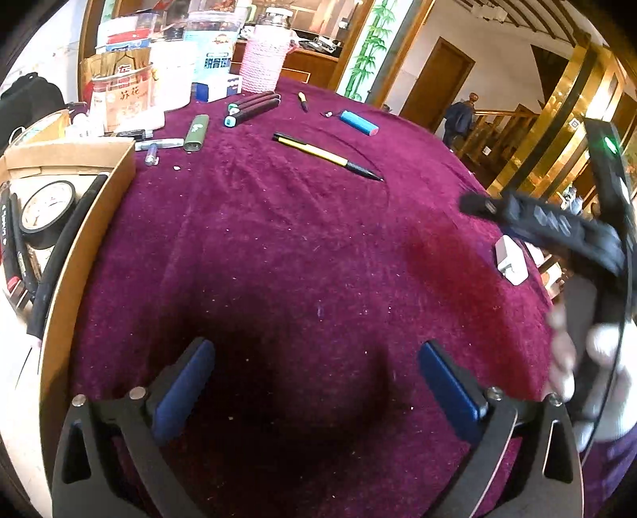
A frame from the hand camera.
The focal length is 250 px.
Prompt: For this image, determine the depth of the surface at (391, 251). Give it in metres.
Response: 0.199 metres

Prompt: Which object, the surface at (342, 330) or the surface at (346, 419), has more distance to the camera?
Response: the surface at (342, 330)

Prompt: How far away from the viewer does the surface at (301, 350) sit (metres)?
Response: 0.126 metres

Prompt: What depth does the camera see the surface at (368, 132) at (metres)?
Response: 0.366 metres

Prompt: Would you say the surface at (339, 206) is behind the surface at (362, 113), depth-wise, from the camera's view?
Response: no

